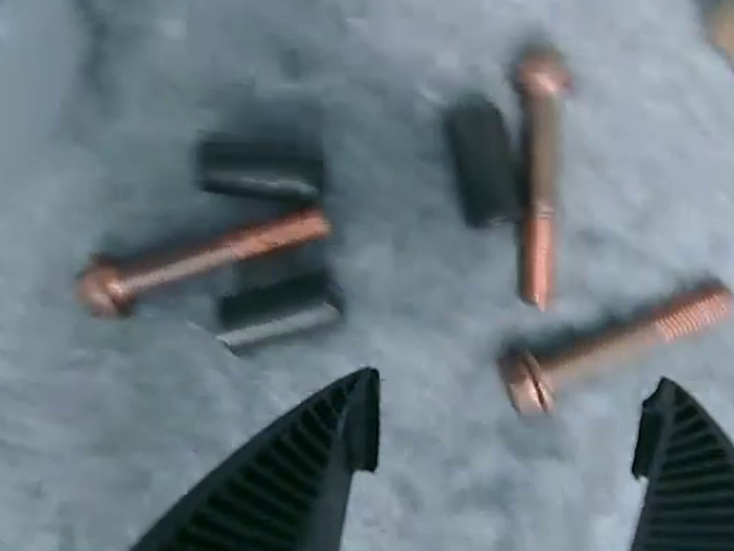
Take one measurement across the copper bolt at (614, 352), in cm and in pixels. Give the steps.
Real size: about 7.3 cm
Edge pixels: (508, 389), (729, 313)
Apparent size = sqrt((729 - 508)^2 + (389 - 313)^2) = 234 px
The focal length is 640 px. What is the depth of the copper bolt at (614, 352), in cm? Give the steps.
Distance from the camera = focal length * real size / apparent size = 640 * 7.3 / 234 = 20.0 cm
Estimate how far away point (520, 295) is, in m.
0.195
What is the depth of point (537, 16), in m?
0.204
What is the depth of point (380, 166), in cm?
19.9
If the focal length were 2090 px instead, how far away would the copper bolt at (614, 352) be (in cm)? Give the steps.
Distance from the camera = focal length * real size / apparent size = 2090 * 7.3 / 234 = 65.2 cm
